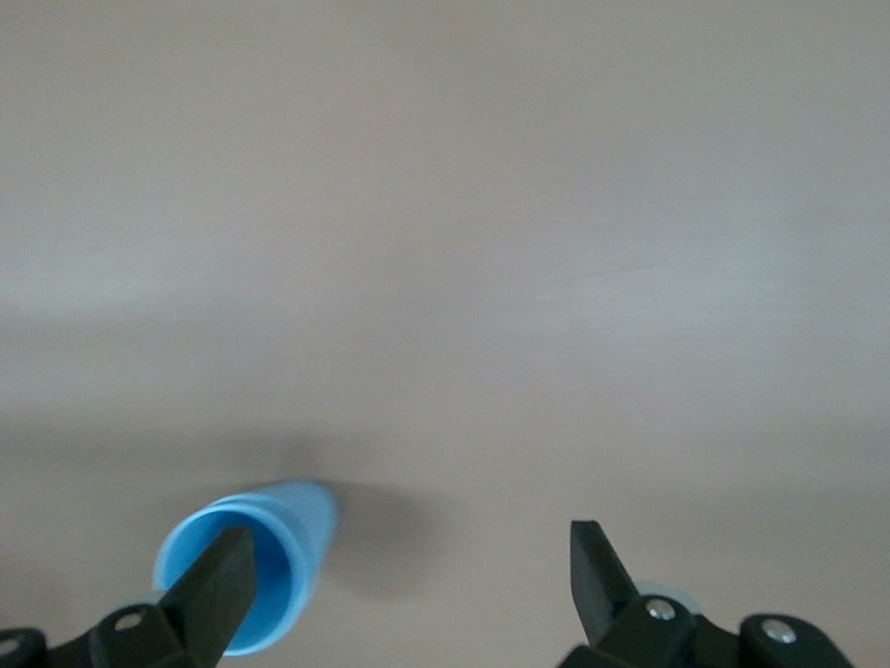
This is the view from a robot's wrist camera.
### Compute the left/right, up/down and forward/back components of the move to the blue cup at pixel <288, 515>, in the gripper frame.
8.4 centimeters to the left, then 6.7 centimeters down, then 15.4 centimeters forward

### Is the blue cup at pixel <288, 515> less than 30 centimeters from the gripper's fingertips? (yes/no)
yes

